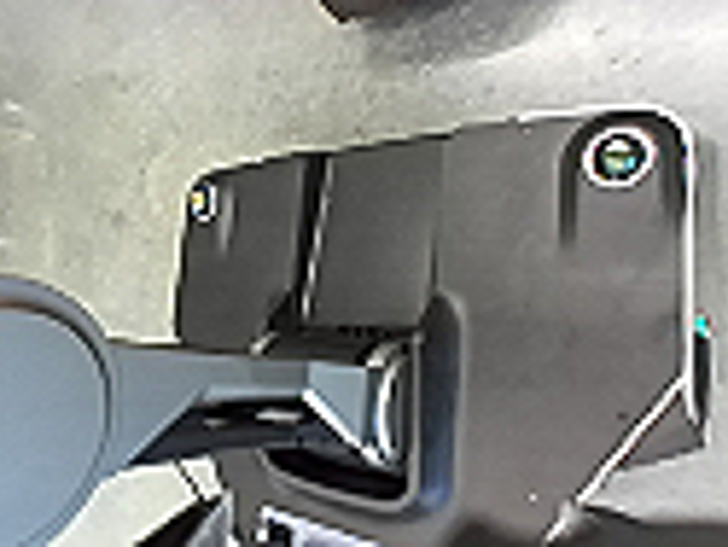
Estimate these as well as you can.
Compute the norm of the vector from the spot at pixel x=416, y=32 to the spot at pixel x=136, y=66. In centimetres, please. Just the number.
76

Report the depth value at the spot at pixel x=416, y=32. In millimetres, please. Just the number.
900

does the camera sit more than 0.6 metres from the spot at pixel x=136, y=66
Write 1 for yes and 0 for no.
1

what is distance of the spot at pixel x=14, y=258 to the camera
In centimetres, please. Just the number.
159

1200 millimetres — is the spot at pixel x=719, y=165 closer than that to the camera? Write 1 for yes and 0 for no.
1

